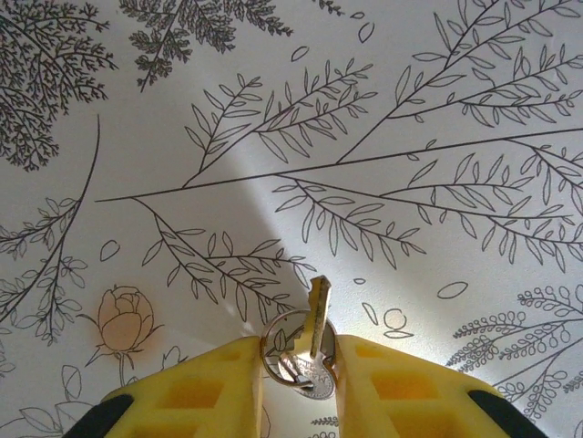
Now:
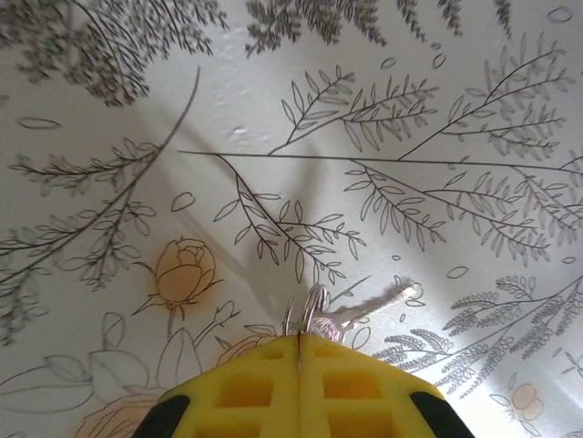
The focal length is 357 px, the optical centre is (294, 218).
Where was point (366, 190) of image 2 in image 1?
[303, 206]
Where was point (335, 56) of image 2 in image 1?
[234, 63]
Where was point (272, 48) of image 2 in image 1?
[165, 75]
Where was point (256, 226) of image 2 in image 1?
[185, 265]
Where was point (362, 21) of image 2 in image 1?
[256, 16]
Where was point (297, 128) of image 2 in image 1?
[207, 153]
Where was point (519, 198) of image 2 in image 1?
[531, 179]
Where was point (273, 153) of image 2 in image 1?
[187, 185]
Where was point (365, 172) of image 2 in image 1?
[297, 185]
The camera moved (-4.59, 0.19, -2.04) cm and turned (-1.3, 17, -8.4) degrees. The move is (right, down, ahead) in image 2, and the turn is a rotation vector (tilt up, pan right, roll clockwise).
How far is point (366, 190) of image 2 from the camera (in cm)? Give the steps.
In image 1: (303, 206)
Lens distortion: small
With the camera's turn undone = (303, 206) rotated by (1.3, -17, 8.4) degrees = (197, 191)
Disparity in x = 197 − 366 = -169 px
Pixels from centre = 197 − 294 = -97 px
Depth = (focal length × move right − pixels from centre × move ahead) / disparity = (357 × (-4.59) − (-97) × (-2.04)) / (-169) = (-1638.63 − 197.88) / (-169) = -1836.51 / (-169) = 10.9 cm
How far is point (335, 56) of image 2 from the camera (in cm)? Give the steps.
In image 1: (234, 63)
Lens distortion: small
With the camera's turn undone = (234, 63) rotated by (1.3, -17, 8.4) degrees = (143, 22)
Disparity in x = 143 − 335 = -192 px
Pixels from centre = 143 − 294 = -151 px
Depth = (focal length × move right − pixels from centre × move ahead) / disparity = (357 × (-4.59) − (-151) × (-2.04)) / (-192) = (-1638.63 − 308.04) / (-192) = -1946.67 / (-192) = 10.1 cm
